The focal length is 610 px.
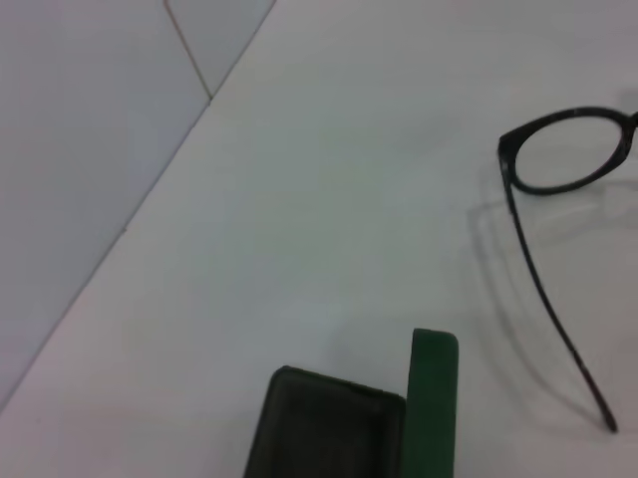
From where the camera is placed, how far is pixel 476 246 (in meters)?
0.33

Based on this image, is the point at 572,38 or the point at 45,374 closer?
the point at 45,374

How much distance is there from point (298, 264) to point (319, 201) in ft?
0.17

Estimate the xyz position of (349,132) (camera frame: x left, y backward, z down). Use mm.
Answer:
(-25, -420, -76)

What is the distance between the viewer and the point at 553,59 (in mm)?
415

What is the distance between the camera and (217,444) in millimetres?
294

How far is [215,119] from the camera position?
0.47m

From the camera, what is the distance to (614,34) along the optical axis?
0.42m

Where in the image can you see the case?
(434, 399)

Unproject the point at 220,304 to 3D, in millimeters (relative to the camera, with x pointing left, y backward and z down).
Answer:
(53, -349, 36)

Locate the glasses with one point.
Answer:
(546, 300)

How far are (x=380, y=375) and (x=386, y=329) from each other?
2.6 centimetres

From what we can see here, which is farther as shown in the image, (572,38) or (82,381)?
(572,38)

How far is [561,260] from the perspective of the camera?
312mm

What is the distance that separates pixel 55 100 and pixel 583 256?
0.971 ft

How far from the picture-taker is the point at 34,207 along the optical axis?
339mm

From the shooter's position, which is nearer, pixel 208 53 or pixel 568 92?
pixel 568 92

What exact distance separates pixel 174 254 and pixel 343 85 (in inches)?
7.17

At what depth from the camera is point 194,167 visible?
1.429 feet
